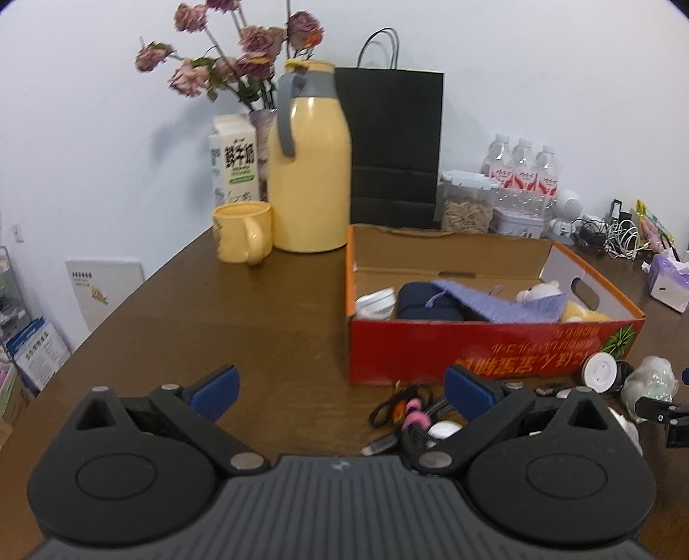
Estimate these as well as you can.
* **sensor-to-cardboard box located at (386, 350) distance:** 25 centimeters.
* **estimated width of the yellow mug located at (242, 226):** 9 centimeters.
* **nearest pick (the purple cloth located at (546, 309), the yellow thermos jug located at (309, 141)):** The purple cloth.
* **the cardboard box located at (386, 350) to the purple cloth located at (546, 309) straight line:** 18 centimeters.
